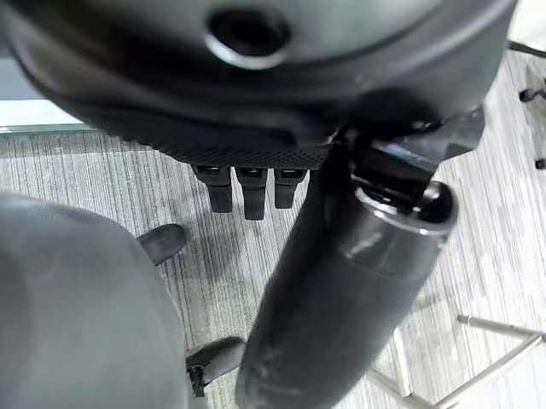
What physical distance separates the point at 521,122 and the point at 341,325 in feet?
5.47

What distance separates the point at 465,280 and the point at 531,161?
0.76 m

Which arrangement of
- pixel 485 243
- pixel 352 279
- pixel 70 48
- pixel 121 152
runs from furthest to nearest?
pixel 485 243 → pixel 121 152 → pixel 352 279 → pixel 70 48

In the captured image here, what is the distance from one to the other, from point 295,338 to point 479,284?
3.792ft

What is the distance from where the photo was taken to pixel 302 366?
0.274 ft

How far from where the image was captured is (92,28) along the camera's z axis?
44mm

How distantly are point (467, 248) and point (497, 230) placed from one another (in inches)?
8.62

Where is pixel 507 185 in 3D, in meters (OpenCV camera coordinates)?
(0.957, -0.126, 1.121)

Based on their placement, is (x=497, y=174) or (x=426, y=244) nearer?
(x=426, y=244)

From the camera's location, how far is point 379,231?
0.200 ft

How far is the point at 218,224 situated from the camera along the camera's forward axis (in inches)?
25.80

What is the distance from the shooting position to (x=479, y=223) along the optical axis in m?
1.01

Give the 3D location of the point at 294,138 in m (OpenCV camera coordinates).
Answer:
(0.002, -0.019, 0.066)

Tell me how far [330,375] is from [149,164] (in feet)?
2.14

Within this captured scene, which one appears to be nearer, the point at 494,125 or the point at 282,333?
the point at 282,333

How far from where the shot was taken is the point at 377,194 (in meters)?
0.07

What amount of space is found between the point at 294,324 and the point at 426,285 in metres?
0.93

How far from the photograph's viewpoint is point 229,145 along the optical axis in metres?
0.07

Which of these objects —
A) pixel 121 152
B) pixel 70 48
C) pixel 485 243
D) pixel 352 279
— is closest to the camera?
pixel 70 48

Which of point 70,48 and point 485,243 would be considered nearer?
point 70,48

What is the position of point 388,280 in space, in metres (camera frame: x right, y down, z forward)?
(0.026, 0.017, 0.065)

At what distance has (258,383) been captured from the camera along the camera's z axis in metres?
0.10

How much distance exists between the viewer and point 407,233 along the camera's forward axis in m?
0.06
